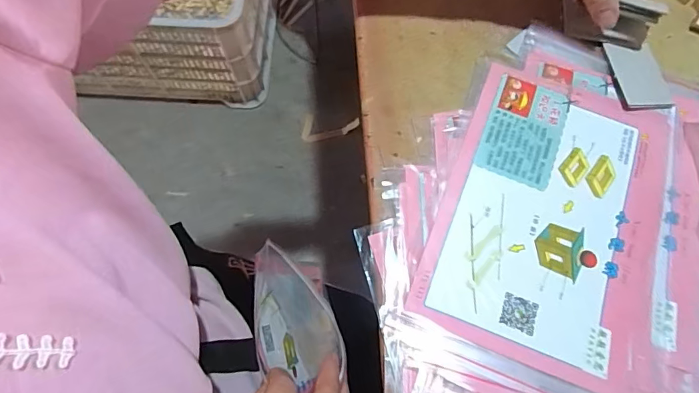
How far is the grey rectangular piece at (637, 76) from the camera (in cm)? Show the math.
Edge pixels: (603, 44), (672, 105)
Actual size ≈ 7.5 cm
Size in pixels = √((672 − 603)² + (105 − 44)²) = 92 px
Focal length ≈ 460 px
Depth = focal length × actual size ÷ size in pixels = 460 × 7.5 ÷ 92 = 37.5 cm
